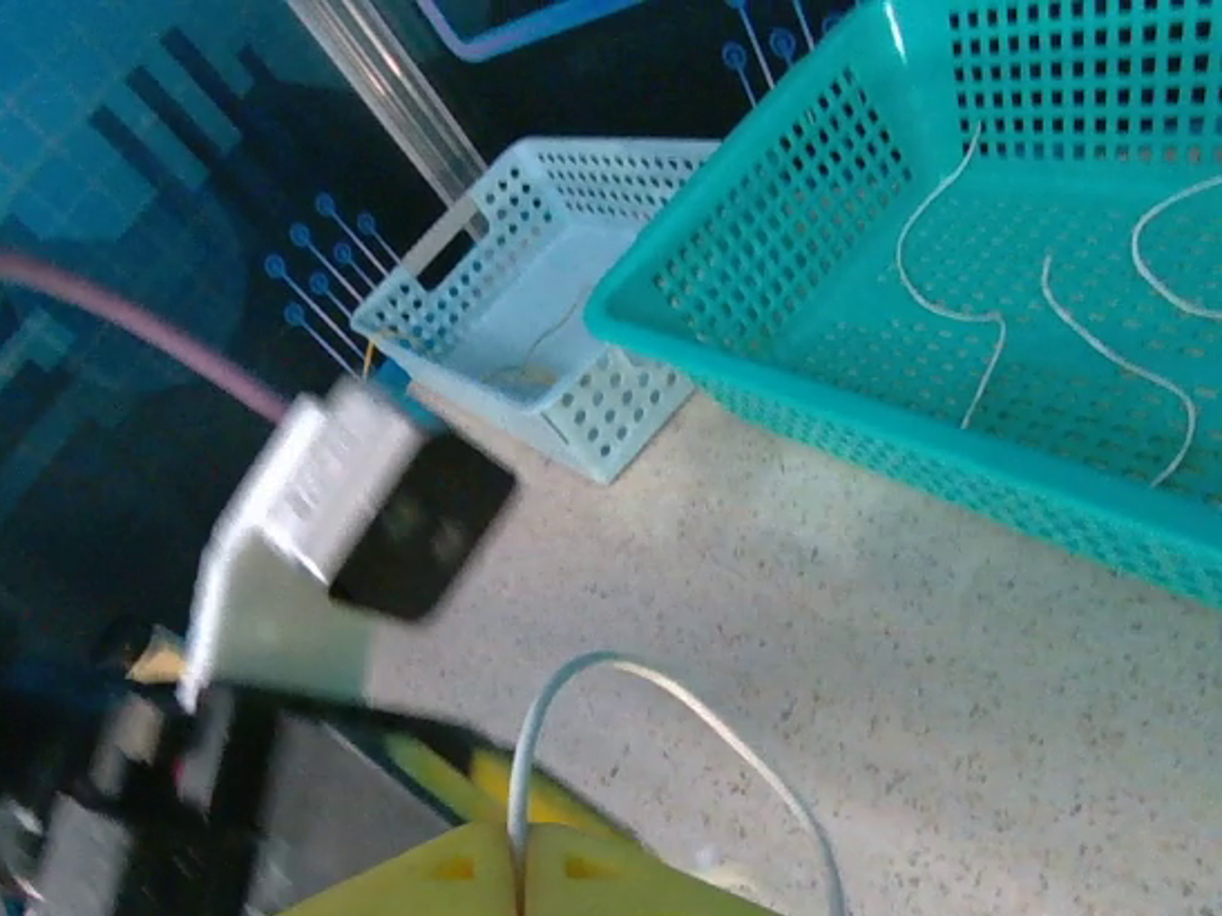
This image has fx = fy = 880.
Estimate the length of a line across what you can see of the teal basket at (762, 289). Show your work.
Real size ≈ 25.9 cm
Edges: (590, 302), (1167, 302)
Size in pixels = 1167 − 590 = 577 px
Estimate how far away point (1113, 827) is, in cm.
28.8
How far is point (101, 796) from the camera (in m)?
0.151
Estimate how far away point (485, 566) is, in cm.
55.6
